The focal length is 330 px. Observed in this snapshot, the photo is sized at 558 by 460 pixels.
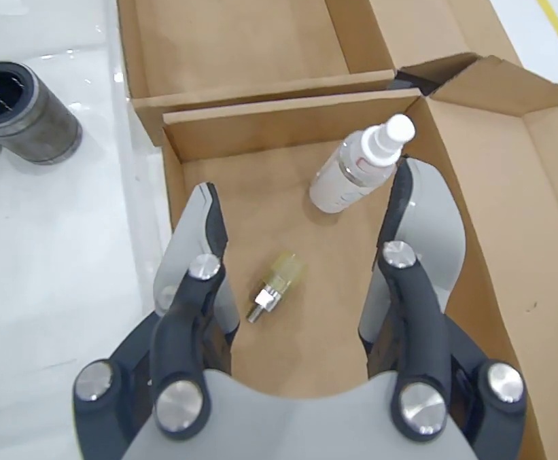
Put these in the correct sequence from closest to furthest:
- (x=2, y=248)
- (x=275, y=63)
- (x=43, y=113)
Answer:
(x=43, y=113) → (x=2, y=248) → (x=275, y=63)

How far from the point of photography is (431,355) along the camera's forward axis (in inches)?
2.65

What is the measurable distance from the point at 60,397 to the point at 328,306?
20.6cm

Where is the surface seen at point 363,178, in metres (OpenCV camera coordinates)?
(0.054, -0.033, 0.206)

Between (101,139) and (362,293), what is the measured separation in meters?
0.263

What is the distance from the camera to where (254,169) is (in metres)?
0.298

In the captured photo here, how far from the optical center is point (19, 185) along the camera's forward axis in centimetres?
27.6

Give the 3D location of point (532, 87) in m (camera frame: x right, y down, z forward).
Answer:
(0.267, -0.148, 0.293)

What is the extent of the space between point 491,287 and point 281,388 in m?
0.181

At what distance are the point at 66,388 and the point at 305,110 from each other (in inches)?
10.57

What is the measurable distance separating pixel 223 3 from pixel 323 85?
0.568 ft

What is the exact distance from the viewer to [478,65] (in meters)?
0.233

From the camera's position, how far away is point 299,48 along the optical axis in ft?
1.058

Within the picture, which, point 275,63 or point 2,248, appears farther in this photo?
point 275,63

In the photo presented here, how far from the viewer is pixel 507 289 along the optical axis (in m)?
0.244

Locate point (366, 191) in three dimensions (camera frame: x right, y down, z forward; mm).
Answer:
(60, -27, 223)

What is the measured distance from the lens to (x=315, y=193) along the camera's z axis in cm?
28.2

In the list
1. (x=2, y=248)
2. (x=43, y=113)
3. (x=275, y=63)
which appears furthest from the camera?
(x=275, y=63)

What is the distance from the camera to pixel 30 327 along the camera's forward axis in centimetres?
26.3

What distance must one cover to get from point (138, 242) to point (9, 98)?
0.459 feet

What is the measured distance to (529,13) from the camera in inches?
49.88

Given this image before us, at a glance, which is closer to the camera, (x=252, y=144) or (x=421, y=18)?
(x=252, y=144)

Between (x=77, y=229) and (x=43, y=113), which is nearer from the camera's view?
(x=43, y=113)
